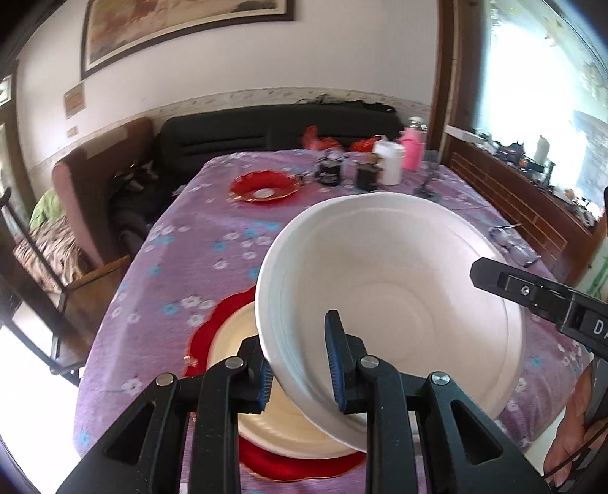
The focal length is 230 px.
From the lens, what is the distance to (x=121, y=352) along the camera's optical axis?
0.671 feet

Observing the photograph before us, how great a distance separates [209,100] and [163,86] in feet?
1.44

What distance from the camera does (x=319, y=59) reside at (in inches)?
50.73

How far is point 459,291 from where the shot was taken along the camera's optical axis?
138mm

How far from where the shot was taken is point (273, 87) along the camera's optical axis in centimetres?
141.4

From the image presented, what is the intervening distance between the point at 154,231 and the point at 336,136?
1399 mm

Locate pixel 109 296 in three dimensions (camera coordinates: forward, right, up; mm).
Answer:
(607, -686, -141)

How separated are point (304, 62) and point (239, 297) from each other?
1831 mm

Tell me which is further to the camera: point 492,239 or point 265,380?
point 492,239

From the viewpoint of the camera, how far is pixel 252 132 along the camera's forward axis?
1.41 m

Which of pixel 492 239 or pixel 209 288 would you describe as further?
pixel 492 239

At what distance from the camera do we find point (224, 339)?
0.531 ft

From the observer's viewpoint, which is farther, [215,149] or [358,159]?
[215,149]

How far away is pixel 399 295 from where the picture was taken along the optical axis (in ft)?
0.51

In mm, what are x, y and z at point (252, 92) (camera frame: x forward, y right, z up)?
(1411, -382, 1225)

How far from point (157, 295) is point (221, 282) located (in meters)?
0.10

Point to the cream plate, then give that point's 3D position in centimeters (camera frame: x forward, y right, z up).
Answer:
[281, 414], at (11.7, -1.3, -9.5)

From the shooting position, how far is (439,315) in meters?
0.14
